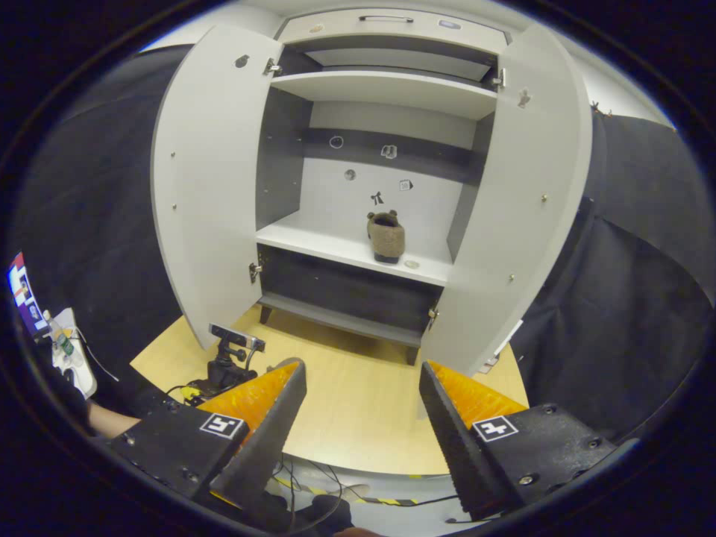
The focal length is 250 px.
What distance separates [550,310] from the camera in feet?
3.120

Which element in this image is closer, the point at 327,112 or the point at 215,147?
the point at 215,147

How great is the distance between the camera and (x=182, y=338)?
55.9 centimetres

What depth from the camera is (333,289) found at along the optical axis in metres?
0.726

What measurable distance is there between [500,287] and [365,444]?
46.1 cm

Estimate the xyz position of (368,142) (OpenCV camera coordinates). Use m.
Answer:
(0.028, -0.426, 0.620)

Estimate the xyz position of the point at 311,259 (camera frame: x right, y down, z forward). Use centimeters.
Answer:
(-15.6, -3.6, 78.5)

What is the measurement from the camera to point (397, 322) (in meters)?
0.626

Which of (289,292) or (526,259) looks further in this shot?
(289,292)

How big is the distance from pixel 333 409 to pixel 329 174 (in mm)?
750

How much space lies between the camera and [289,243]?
21.16 inches

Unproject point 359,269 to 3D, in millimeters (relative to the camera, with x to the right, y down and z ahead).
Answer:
(4, 4, 770)

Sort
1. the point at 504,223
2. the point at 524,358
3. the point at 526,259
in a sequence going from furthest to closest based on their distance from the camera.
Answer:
the point at 524,358 > the point at 504,223 > the point at 526,259

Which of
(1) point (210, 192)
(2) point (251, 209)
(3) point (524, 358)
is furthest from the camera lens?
(3) point (524, 358)

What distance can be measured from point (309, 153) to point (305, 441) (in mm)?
896

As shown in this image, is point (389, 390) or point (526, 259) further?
point (389, 390)

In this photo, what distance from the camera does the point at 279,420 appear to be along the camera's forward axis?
0.087m

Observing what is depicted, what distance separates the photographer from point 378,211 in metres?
0.721

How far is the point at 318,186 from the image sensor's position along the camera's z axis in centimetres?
72.7

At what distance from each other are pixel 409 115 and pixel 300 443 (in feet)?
3.217

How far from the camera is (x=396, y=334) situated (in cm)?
59.1

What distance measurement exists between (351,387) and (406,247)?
0.436 m
